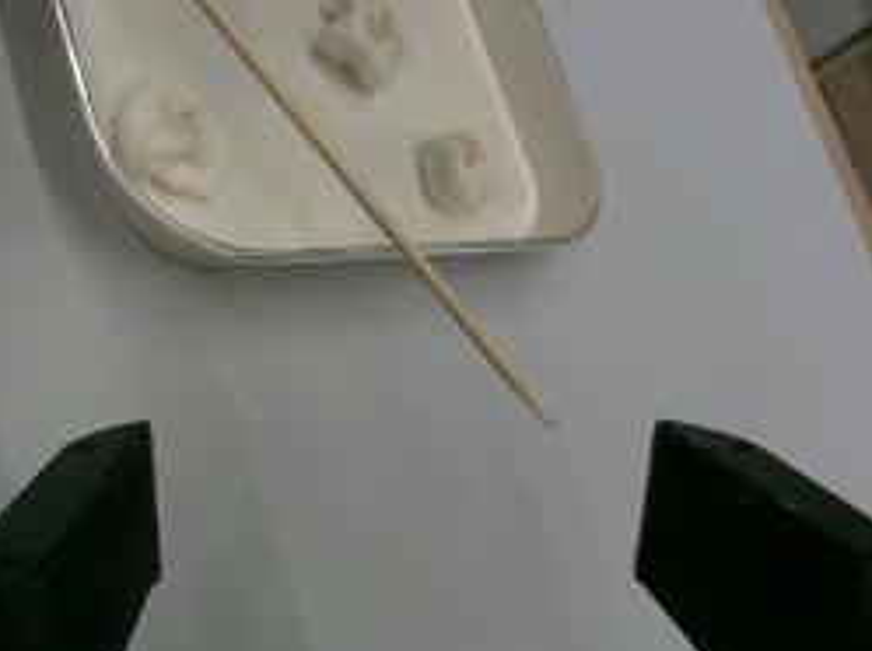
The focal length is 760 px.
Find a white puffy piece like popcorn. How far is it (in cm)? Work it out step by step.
Position in the image: (169, 134)
Opposite edges: (120, 115), (225, 154)
Apparent size = √((225 - 120)² + (154 - 115)²) = 112 px
True size ≈ 2.2 cm
Depth = focal length · true size / apparent size = 760 · 2.2 / 112 = 14.9 cm
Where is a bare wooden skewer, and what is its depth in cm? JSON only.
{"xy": [334, 155], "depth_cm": 17.0}
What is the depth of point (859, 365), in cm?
32.6
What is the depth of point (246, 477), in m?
0.153
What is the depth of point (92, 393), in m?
0.141
